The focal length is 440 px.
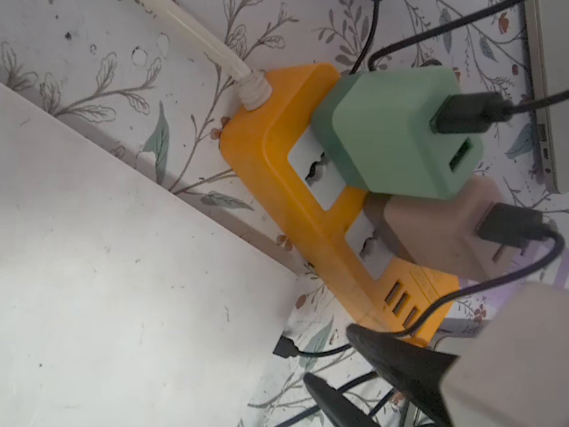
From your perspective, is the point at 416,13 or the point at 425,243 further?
the point at 416,13

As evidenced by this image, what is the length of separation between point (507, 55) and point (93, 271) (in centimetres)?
28.0

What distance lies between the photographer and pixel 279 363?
226 mm

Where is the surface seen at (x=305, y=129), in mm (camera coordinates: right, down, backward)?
(6, -32, -186)

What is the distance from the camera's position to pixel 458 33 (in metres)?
0.279

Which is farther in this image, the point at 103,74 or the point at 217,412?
the point at 217,412

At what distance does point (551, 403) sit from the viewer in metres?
0.085

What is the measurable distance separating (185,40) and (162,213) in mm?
67

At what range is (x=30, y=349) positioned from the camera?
0.441 feet

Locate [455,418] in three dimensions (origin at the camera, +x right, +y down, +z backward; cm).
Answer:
(3.2, 3.8, -9.7)

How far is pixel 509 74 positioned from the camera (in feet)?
1.038

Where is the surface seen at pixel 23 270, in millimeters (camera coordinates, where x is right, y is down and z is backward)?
(-88, 18, -129)

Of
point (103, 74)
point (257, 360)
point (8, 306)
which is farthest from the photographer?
point (257, 360)

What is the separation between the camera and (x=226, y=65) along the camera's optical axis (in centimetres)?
17.7

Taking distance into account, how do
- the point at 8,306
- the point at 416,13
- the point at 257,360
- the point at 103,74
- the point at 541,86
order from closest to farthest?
the point at 8,306 → the point at 103,74 → the point at 257,360 → the point at 416,13 → the point at 541,86

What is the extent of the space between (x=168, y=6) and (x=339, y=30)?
9.3 cm

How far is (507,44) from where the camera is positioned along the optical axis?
0.309 meters

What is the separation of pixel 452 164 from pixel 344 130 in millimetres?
37

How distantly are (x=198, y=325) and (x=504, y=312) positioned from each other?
11.4 centimetres

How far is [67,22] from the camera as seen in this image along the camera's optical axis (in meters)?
0.140

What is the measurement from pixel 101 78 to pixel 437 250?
0.497ft

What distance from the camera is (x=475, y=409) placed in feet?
0.296

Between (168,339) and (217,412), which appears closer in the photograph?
(168,339)
